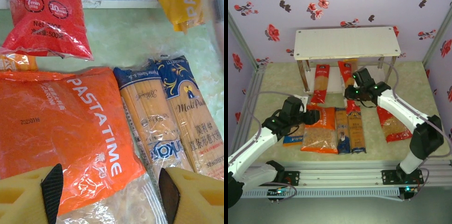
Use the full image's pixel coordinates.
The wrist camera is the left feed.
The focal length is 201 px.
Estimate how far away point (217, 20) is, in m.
0.18
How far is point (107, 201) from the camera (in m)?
0.19
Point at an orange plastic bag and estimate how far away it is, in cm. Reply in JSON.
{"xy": [48, 122], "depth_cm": 18.1}
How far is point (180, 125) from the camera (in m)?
0.30
